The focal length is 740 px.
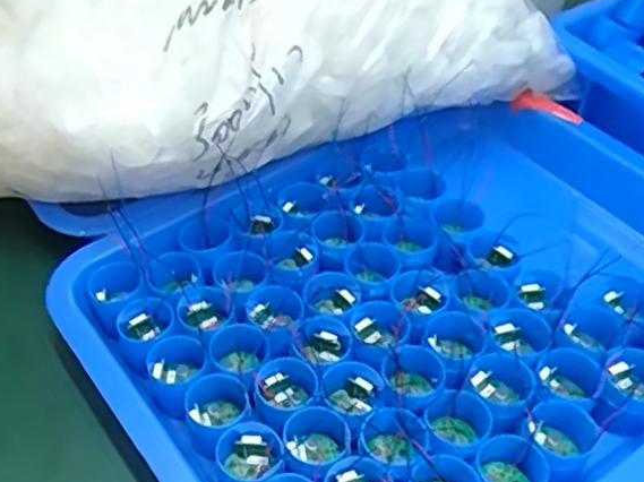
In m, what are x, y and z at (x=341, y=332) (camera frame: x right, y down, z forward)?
(0.009, 0.045, 0.364)

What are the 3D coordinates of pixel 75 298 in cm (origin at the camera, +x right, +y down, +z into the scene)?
(-12.5, 2.9, 36.3)

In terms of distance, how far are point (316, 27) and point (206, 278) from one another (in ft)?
0.446

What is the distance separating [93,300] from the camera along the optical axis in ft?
1.207

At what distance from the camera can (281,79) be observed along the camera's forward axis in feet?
1.214

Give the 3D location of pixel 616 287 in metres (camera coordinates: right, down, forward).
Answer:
(0.146, 0.025, 0.387)

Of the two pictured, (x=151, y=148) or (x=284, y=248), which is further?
(x=284, y=248)

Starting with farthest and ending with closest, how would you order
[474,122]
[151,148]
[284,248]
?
[474,122], [284,248], [151,148]

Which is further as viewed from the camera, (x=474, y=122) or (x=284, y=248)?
(x=474, y=122)

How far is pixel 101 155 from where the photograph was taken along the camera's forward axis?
0.356m

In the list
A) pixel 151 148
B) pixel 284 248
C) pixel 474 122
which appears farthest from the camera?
pixel 474 122

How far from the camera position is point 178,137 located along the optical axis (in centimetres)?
35.1

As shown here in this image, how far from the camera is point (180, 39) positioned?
1.118 feet

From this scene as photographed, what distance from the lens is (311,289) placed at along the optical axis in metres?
0.385

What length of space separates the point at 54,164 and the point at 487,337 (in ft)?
0.752

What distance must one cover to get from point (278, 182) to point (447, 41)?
12.0 cm

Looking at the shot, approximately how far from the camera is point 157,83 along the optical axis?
357 mm

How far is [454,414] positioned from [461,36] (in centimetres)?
21.2

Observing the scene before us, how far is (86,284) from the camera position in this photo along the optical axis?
1.214 feet

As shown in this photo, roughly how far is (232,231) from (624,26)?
28.9 cm

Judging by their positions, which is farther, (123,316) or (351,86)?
(351,86)

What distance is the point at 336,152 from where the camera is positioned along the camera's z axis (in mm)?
440

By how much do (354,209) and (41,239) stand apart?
0.182 meters
